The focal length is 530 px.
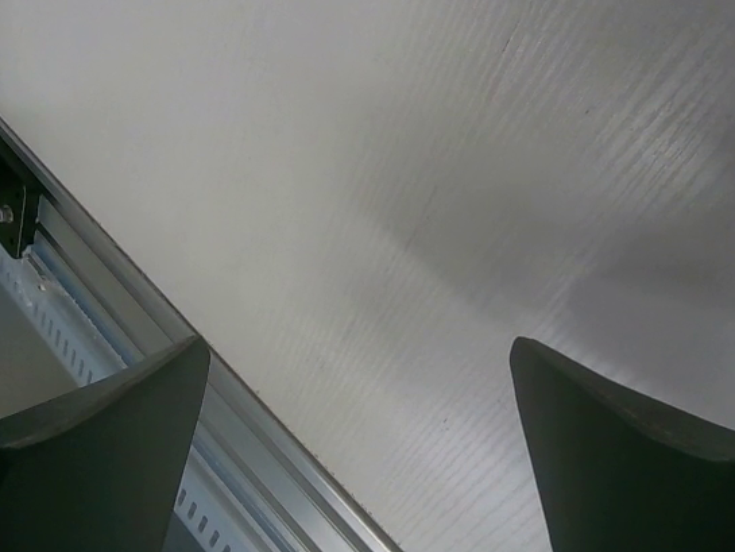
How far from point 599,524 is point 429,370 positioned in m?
0.117

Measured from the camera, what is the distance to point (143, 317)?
0.312 m

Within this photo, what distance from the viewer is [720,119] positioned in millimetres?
143

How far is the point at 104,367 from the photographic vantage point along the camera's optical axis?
13.68 inches

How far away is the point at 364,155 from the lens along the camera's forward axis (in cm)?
20.5

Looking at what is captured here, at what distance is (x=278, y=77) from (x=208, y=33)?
0.047m

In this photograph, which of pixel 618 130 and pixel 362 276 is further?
pixel 362 276

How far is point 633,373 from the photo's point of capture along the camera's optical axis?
0.170m

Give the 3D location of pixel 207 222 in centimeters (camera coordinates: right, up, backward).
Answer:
(-8.1, 2.7, -26.3)

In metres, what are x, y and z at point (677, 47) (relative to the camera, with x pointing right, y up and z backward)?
(0.086, 0.063, -0.145)

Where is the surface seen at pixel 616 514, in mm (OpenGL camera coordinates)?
(43, -41, -89)

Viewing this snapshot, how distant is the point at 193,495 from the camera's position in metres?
0.317

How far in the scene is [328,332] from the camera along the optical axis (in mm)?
234

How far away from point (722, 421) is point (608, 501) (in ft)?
0.303

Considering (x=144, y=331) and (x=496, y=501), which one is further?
(x=144, y=331)

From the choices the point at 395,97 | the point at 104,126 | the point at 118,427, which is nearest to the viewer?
the point at 118,427

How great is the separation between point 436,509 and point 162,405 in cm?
15.2

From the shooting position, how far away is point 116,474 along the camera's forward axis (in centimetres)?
9.4

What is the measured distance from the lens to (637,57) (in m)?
0.150

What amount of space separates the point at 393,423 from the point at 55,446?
166mm

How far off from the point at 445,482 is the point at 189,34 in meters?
0.233

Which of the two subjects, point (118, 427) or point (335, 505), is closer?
point (118, 427)

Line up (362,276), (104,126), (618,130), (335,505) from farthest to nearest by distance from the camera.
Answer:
(104,126), (335,505), (362,276), (618,130)
